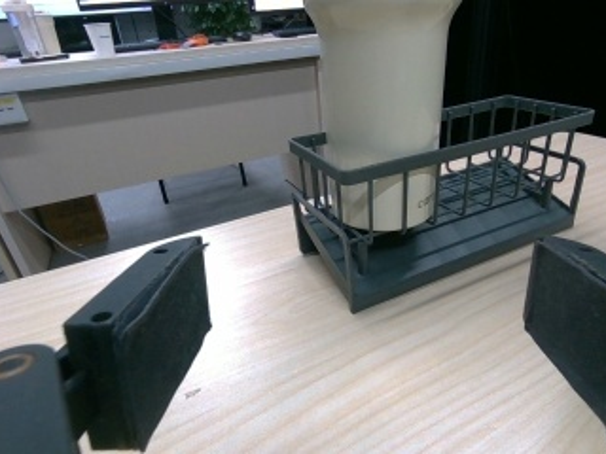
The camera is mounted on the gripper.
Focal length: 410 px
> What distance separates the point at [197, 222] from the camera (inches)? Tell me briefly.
From the viewpoint of this photo, the point at [197, 222] is 75.7 in away.
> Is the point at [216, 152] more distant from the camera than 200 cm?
no
